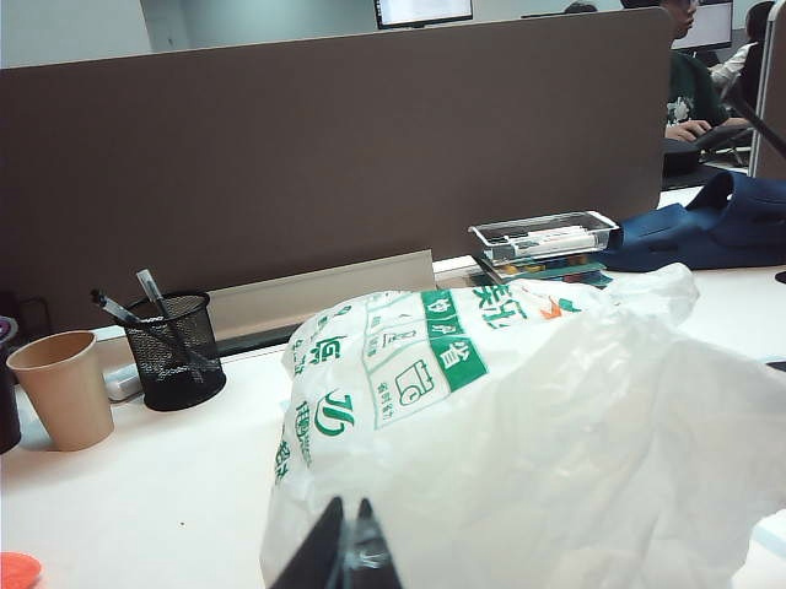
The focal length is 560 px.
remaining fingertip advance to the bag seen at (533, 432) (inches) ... 6
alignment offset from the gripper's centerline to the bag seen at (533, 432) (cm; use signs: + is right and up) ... 7, -11
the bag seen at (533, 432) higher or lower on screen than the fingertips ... higher
